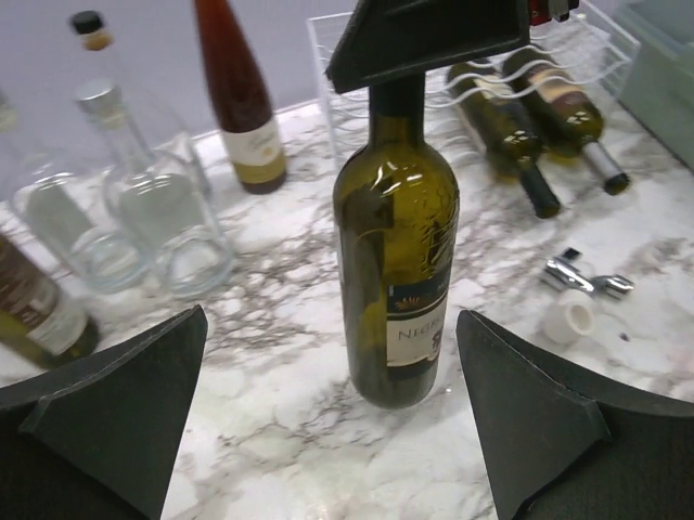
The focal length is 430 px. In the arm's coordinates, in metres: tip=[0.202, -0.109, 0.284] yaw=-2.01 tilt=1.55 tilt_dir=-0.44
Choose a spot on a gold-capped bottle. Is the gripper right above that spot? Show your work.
Gold-capped bottle: pixel (47, 327)
Going straight down, the gripper lands at: (370, 486)
Gap right in the picture ~ -0.299 m
Gap up in the picture ~ 0.126 m
Picture right, in the arm's axes = (cos(yaw), sin(yaw)) = (cos(-2.01), sin(-2.01)) = (-0.425, -0.905)
Picture up, in the arm's axes = (-sin(yaw), cos(yaw)) = (0.905, -0.425)
Move = gap right * picture right + gap up * picture up = -0.299 * (-0.425, -0.905) + 0.126 * (0.905, -0.425) = (0.241, 0.217) m
Target = tip + move = (0.202, -0.109) + (0.241, 0.217) = (0.443, 0.108) m
Distance to move = sqrt(0.241**2 + 0.217**2) = 0.324 m
Lined up (within 0.02 m)? 0.324 >= 0.02, so no
